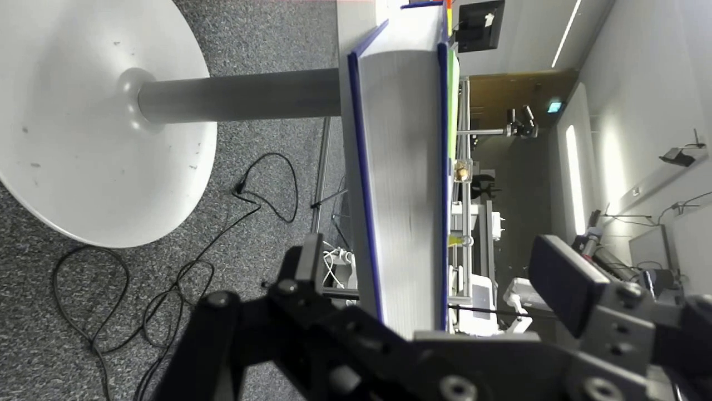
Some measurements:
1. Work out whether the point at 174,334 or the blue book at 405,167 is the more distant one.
The point at 174,334
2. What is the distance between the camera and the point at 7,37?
0.61 meters
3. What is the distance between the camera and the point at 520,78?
4.86 meters
